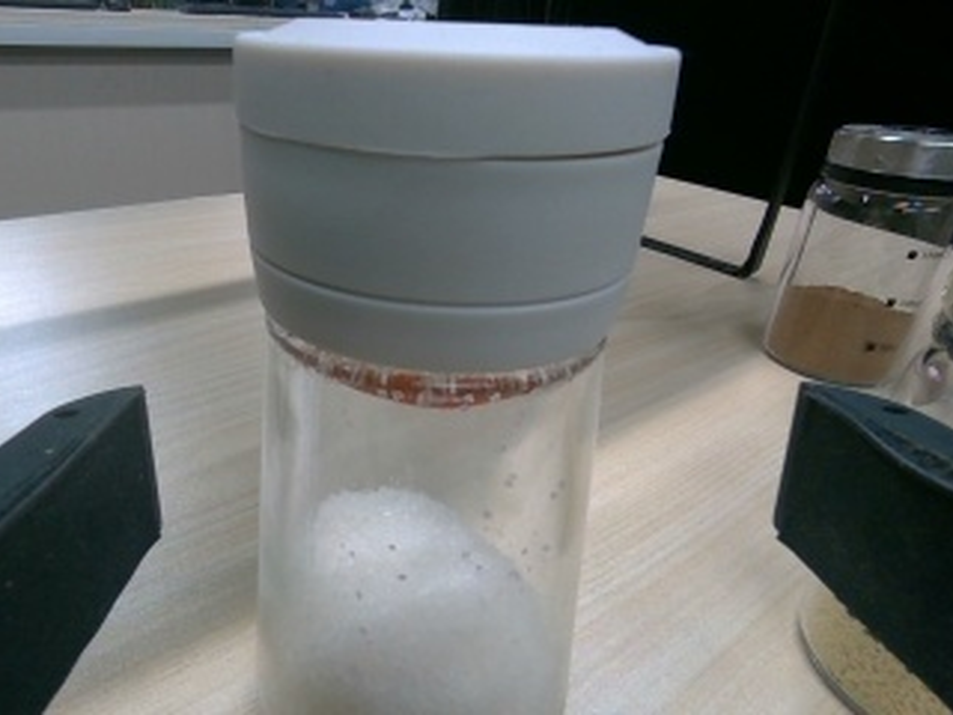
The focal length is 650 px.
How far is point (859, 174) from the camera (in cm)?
26.8
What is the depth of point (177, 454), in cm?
22.9
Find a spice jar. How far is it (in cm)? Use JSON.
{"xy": [885, 215], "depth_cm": 26.5}
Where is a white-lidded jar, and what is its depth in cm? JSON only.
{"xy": [451, 141], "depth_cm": 6.6}
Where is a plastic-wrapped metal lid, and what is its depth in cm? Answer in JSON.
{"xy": [915, 153], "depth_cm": 25.3}
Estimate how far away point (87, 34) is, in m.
1.356
